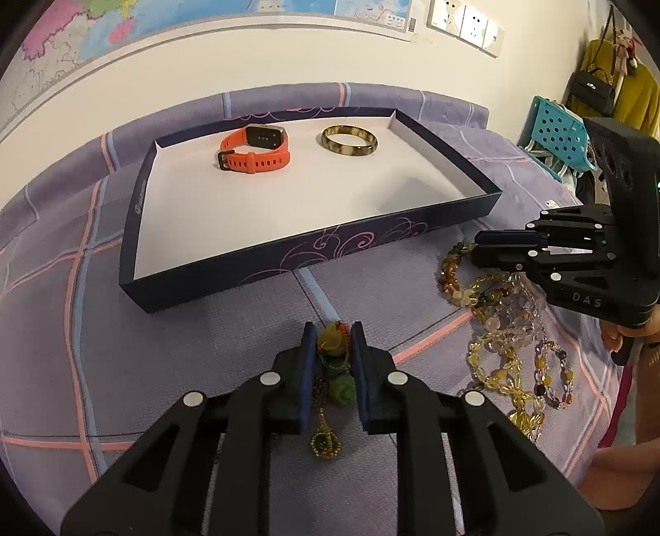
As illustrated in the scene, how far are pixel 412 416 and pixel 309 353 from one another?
4.8cm

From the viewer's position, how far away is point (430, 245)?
17.8cm

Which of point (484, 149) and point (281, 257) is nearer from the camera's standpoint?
point (281, 257)

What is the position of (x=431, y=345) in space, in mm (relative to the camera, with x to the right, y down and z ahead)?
(56, 45, 131)

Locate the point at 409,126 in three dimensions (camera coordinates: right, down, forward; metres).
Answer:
(0.097, -0.175, 0.274)

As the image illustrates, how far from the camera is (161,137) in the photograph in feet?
0.631

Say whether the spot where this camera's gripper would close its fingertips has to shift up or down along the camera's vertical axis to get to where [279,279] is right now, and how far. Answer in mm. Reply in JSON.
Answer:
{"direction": "up", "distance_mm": 27}

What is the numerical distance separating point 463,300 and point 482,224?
0.324 feet

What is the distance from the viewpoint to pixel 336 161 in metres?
0.228

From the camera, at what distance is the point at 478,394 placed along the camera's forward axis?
0.065 metres

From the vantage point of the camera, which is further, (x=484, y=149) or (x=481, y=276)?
(x=484, y=149)

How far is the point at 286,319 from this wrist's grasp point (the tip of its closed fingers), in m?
0.025

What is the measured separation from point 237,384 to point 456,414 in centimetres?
9.7

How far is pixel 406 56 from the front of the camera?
1.009ft

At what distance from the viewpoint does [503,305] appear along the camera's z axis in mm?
145

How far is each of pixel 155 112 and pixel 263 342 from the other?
1.041 ft

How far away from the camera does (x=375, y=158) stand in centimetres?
24.2

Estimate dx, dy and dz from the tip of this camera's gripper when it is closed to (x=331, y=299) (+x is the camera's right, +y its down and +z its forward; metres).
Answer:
(0.000, -0.016, 0.013)

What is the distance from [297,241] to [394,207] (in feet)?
0.336

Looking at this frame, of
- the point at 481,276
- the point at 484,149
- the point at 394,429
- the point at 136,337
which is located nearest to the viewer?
the point at 394,429

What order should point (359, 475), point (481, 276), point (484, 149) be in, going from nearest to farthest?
point (359, 475) < point (481, 276) < point (484, 149)

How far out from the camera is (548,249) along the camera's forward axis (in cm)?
12.9

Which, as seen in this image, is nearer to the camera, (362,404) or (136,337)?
(362,404)

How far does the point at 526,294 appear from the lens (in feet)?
0.514

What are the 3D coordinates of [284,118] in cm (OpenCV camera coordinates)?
(-5.1, -16.3, 24.1)

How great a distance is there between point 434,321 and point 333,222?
0.314 feet

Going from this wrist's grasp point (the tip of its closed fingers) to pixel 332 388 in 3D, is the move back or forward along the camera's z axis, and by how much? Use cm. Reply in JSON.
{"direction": "back", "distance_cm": 2.4}
